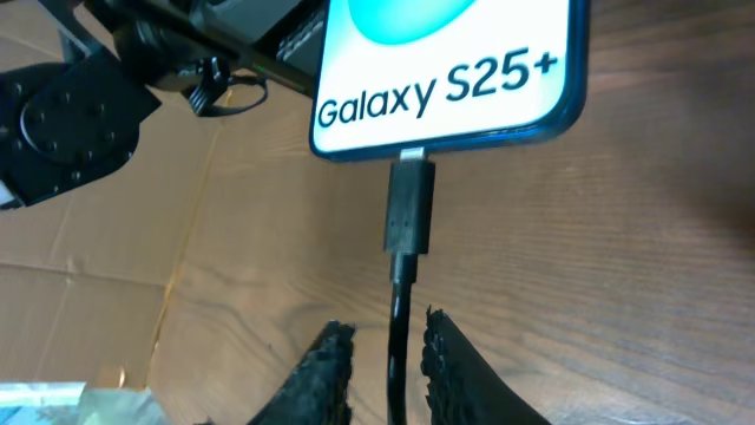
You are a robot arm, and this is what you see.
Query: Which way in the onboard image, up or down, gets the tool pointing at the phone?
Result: up
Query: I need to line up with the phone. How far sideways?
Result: right: 1.8 centimeters
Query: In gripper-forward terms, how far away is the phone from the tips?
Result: 1.8 centimeters
